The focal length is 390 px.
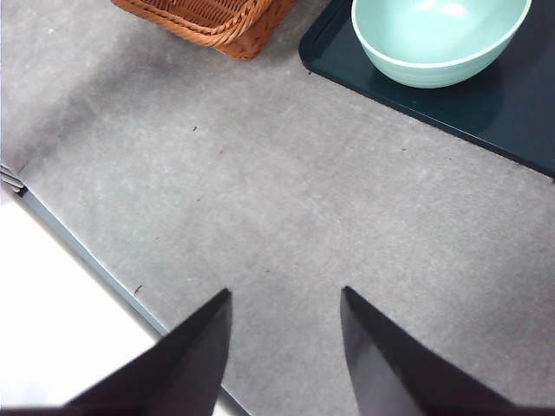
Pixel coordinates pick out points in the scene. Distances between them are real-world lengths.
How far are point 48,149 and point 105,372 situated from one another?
25.4 centimetres

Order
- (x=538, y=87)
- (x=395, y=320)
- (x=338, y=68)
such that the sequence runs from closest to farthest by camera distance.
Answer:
(x=395, y=320), (x=538, y=87), (x=338, y=68)

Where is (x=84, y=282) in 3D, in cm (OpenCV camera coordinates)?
(-18.1, 6.8, 35.7)

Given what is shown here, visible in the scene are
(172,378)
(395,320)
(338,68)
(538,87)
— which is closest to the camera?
(172,378)

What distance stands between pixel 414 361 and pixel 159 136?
1.185 ft

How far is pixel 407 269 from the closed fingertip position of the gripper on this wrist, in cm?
17.7

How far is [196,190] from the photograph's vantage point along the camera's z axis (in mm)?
355

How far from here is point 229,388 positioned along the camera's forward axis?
0.285 metres

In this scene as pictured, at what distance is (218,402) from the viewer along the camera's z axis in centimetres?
28.5

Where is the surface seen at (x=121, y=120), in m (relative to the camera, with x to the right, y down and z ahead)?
(-0.171, -0.091, 0.414)

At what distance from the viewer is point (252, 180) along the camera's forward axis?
0.341 metres

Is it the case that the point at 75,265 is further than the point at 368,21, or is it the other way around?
the point at 75,265

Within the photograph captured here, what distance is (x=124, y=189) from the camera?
1.247ft

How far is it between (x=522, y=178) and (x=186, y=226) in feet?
0.871

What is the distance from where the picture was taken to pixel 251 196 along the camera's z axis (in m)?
0.335

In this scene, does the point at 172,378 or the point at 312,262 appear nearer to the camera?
the point at 172,378

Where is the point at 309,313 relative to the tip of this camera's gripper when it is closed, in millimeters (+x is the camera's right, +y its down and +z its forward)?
(17, 48, 163)

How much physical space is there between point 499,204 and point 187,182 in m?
0.255

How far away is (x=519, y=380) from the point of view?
0.774 ft

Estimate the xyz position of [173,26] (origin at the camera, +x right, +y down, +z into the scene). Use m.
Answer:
(-0.099, -0.161, 0.350)

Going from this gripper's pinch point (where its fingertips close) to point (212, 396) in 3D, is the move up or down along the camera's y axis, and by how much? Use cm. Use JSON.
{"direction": "down", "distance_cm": 1.9}

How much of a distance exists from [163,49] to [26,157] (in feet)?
0.636

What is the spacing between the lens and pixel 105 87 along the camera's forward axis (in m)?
0.440

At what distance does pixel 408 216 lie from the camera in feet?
0.952

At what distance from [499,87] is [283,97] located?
0.584ft

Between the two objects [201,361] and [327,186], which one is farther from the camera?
[327,186]

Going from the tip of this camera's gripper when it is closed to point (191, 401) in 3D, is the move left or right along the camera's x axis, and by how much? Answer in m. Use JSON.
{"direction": "left", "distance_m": 0.021}
